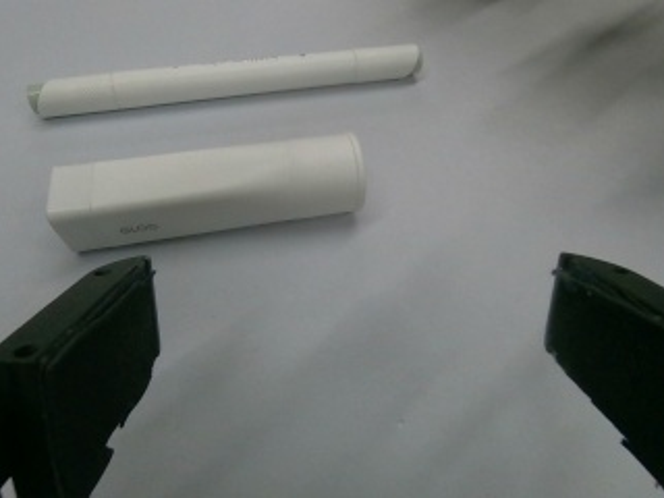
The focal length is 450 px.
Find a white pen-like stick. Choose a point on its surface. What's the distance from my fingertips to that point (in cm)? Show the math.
Where the fingertips would meet: at (346, 274), depth ≈ 11.2 cm
White pen-like stick: at (183, 84), depth ≈ 16.2 cm
Ahead = object depth - fingertip depth = 16.2 - 11.2 = 5.0 cm
Right of the fingertips ≈ -5.4 cm
Down from the fingertips ≈ -6.6 cm
Total distance = √(ahead² + right² + down²) = √(5.0² + (-5.4)² + (-6.6)²) = 9.9 cm
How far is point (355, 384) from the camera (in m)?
0.118
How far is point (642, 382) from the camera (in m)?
0.068
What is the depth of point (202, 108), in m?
0.168
